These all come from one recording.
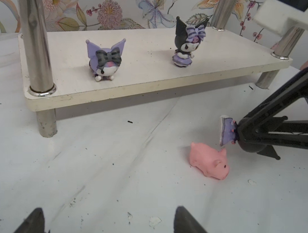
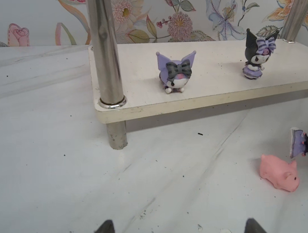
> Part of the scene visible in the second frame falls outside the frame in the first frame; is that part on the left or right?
left
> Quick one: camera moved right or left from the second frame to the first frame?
right
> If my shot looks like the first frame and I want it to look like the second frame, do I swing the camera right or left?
left
